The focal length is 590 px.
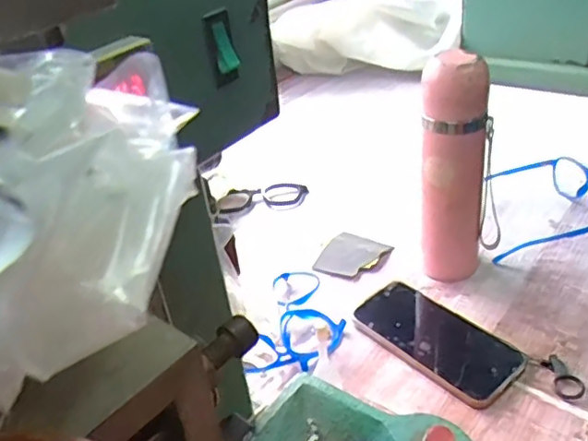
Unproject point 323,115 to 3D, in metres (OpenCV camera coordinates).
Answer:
(0.066, -0.232, 1.305)

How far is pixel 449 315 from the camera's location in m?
0.593

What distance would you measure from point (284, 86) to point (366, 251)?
0.677 metres

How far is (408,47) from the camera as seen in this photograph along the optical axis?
1.114m

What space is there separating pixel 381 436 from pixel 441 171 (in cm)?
27.6

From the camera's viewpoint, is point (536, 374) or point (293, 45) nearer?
point (536, 374)

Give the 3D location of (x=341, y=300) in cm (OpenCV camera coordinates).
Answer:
(5.0, 8.4, 62.2)

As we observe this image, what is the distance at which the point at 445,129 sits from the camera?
56.5 cm

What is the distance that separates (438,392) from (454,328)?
7.9 cm

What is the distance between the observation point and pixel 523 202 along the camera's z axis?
744 millimetres

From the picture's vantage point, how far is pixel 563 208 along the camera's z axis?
2.383 feet

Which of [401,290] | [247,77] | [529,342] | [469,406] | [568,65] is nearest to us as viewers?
[247,77]

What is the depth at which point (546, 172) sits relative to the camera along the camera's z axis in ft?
2.467

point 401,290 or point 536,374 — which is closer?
point 536,374

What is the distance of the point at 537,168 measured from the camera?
753 mm

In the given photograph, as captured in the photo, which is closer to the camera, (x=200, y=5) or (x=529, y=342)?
(x=200, y=5)

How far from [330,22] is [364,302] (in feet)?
2.314

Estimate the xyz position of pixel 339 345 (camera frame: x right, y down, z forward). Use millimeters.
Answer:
(45, 125, 586)

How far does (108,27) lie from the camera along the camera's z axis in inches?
8.34

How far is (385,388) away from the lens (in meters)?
0.537

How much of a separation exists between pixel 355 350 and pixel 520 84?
767 mm

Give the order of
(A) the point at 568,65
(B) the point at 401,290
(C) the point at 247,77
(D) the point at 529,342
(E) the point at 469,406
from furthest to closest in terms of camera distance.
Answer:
1. (A) the point at 568,65
2. (B) the point at 401,290
3. (D) the point at 529,342
4. (E) the point at 469,406
5. (C) the point at 247,77

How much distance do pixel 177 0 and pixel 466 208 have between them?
45.0 centimetres
